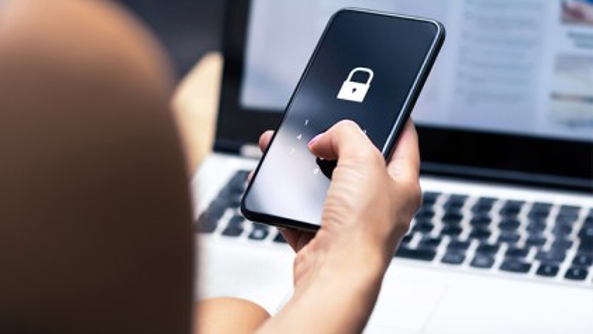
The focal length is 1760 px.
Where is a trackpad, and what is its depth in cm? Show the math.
Position in the image: (406, 303)
Endpoints: (371, 317), (445, 286)
Apparent span = sqrt((445 - 371)^2 + (317 - 286)^2) = 80 px
True span: about 7.5 cm
Depth = focal length * true span / apparent span = 1760 * 7.5 / 80 = 165.0 cm
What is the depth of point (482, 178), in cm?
192.2
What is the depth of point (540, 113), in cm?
191.0
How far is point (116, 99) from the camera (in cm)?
102.5
